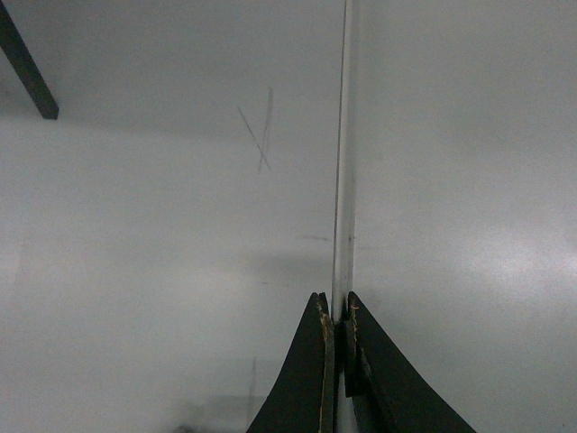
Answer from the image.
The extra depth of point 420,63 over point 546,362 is 1.0 inches.
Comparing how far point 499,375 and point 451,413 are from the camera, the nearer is point 451,413.
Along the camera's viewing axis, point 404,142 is 4.8 inches out.
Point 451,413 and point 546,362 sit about 2.6 inches from each other.
